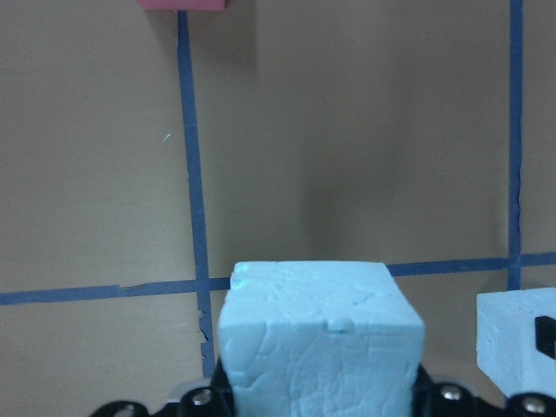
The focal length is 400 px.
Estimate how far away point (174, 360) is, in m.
0.315
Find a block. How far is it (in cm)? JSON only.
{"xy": [321, 338], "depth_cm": 11.6}
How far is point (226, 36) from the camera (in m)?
0.290
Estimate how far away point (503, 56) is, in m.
0.294
